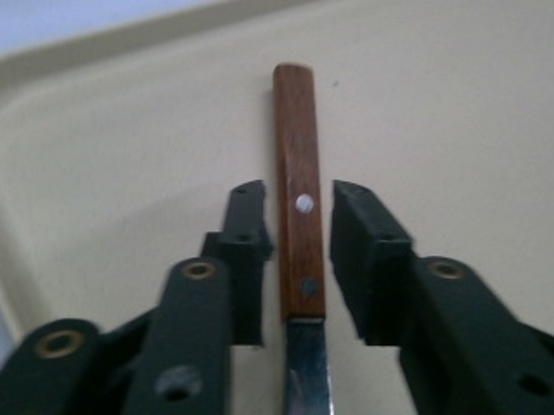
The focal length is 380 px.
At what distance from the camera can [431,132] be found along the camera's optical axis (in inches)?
7.13

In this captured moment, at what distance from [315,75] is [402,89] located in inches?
1.81

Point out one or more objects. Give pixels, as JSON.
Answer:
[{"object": "wooden handle", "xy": [300, 215]}]

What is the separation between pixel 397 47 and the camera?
201 millimetres

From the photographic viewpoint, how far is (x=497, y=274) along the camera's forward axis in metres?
0.156

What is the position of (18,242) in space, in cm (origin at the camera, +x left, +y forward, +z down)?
(8.0, 11.2, 1.1)

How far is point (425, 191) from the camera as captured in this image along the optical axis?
16.4cm

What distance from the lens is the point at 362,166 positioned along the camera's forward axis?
160 mm

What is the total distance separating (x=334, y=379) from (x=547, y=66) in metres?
0.228

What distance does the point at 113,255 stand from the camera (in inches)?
4.65

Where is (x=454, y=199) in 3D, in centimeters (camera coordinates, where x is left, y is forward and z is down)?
(-7.7, 16.6, -0.3)

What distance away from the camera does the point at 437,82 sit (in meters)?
0.198

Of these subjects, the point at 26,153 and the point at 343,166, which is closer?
the point at 26,153

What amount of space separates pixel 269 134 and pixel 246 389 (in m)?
0.094

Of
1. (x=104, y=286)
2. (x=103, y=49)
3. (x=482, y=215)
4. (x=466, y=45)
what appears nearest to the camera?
(x=104, y=286)

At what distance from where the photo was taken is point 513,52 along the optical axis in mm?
228

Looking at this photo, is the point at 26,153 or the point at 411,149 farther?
the point at 411,149
